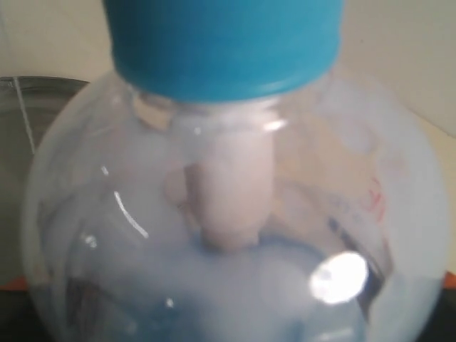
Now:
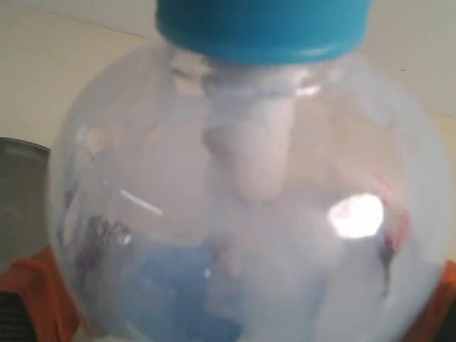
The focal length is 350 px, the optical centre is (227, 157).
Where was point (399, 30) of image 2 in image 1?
out of view
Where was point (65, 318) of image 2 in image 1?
on the gripper
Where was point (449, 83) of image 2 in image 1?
out of view
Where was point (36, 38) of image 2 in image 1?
out of view
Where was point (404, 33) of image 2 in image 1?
out of view
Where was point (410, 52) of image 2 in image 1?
out of view
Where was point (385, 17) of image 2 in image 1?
out of view
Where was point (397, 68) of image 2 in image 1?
out of view
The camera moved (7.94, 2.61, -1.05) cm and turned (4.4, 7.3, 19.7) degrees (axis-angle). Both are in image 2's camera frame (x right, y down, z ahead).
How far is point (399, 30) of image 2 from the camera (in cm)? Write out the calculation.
In image 1: out of view, so can't triangulate
Depth by eye ≈ 39.7 cm
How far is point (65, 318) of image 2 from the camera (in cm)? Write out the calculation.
In image 1: it moves with the camera, so can't triangulate
Depth by eye ≈ 7.1 cm
